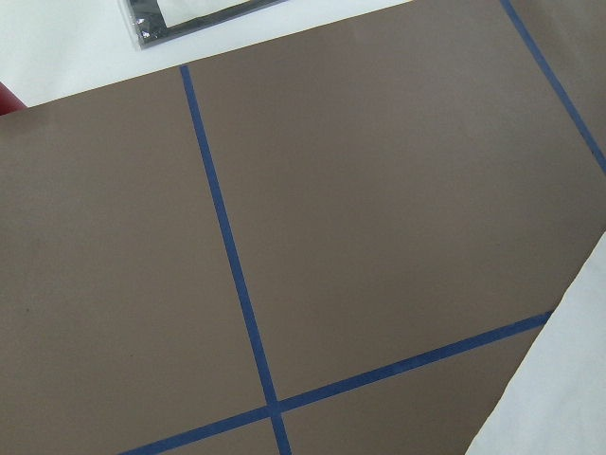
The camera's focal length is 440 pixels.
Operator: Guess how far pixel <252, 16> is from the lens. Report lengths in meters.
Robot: around 0.681 meters
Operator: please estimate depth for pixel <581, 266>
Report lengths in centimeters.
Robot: around 43.1 centimeters
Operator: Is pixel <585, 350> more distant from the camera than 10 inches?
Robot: yes
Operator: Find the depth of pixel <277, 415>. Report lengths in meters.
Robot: around 0.398 meters
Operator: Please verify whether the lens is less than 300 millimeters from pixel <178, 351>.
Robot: no
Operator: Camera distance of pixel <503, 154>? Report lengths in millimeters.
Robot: around 474 millimeters
